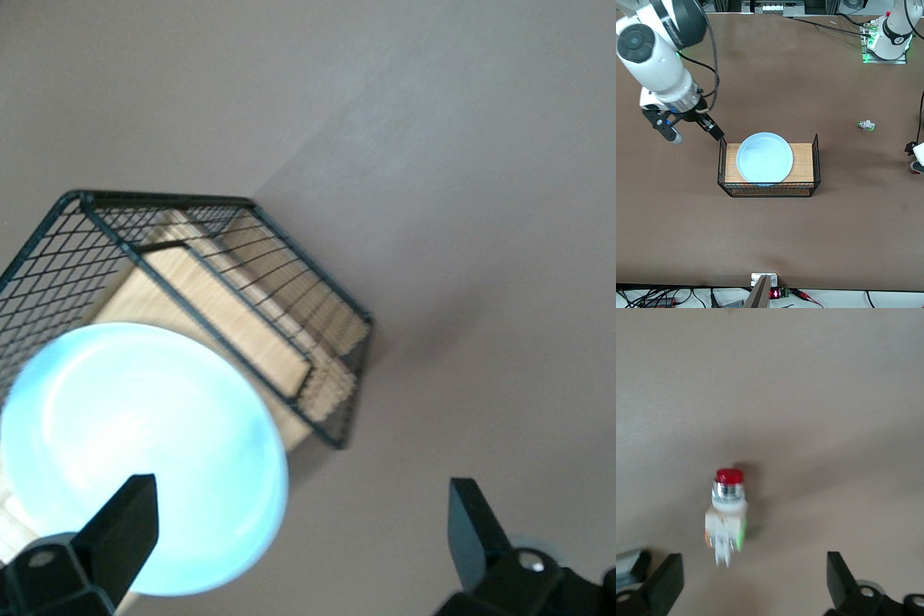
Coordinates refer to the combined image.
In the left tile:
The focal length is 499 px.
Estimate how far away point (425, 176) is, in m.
0.414
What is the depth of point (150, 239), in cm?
28.2
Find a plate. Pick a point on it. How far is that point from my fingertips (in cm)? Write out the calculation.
Where the fingertips would meet: at (308, 490), depth ≈ 16.4 cm
Plate: at (139, 457), depth ≈ 30.4 cm
Ahead = object depth - fingertip depth = 30.4 - 16.4 = 14.0 cm
Right of the fingertips ≈ -11.3 cm
Down from the fingertips ≈ 3.1 cm
Straight-line distance = sqrt(ahead^2 + right^2 + down^2) = sqrt(14.0^2 + (-11.3)^2 + 3.1^2) = 18.3 cm
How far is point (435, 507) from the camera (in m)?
0.477
